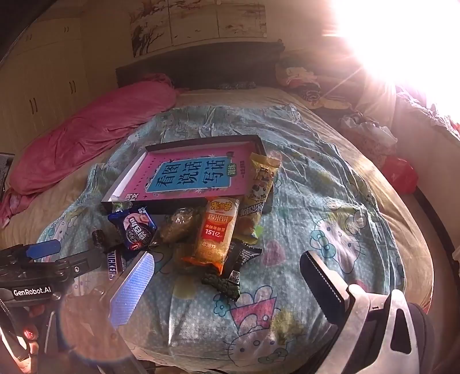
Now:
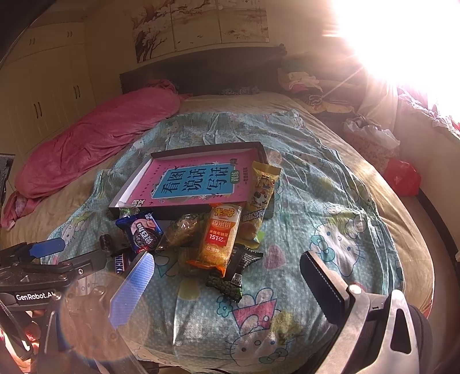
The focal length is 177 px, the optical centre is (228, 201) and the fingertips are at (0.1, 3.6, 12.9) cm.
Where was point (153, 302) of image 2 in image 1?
[148, 301]
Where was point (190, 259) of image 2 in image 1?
[185, 256]
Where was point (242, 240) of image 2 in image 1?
[240, 235]
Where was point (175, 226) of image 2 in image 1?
[169, 220]
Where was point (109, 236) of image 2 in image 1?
[102, 232]
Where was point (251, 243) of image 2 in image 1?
[249, 238]
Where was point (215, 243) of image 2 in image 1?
[212, 238]
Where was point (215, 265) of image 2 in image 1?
[211, 261]
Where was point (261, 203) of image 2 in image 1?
[259, 196]
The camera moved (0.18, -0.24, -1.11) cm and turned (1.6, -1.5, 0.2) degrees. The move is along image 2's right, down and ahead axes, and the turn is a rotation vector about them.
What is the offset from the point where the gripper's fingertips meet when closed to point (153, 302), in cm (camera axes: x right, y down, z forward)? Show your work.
In image 1: (148, 301)
Lens distortion: too large to triangulate
Estimated depth ~ 18.8 cm
Right of the camera ~ -9.7 cm
Down from the camera ~ 13.1 cm
Offset = (right, down, depth) - fingertips = (-9.7, 13.1, 18.8) - (0.1, 3.6, 12.9) = (-9.8, 9.5, 5.9) cm
Would closing now pinch that exact spot? no
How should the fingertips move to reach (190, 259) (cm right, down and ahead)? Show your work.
In image 1: (185, 256)
Lens distortion: small
With the camera's turn undone = (185, 256) rotated by (-1.6, 1.5, -0.2) degrees = (190, 261)
Disparity in y = 261 - 259 = 2 px, too small to triangulate
Estimated depth ~ 21.1 cm
Right of the camera ~ -4.7 cm
Down from the camera ~ 7.3 cm
Offset = (right, down, depth) - fingertips = (-4.7, 7.3, 21.1) - (0.1, 3.6, 12.9) = (-4.8, 3.7, 8.2) cm
Would closing now pinch that exact spot? no
